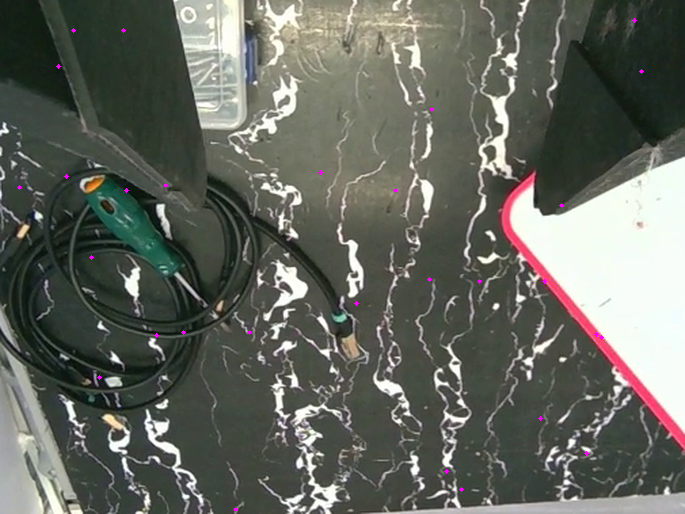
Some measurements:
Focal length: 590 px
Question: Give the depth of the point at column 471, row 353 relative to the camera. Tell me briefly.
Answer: Around 51.7cm.

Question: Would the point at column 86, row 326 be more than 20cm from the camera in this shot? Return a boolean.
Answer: true

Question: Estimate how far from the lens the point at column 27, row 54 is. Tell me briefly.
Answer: Somewhere near 6.7cm.

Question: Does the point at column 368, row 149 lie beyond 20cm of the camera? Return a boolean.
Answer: true

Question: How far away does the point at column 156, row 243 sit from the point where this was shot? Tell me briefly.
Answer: I'd estimate 42.9cm.

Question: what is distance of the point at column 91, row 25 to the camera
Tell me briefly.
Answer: Depth: 8.4cm.

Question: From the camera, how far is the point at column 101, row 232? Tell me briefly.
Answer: Approximately 44.7cm.

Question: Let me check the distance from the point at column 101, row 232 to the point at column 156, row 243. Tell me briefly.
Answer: That's roughly 5.2cm.

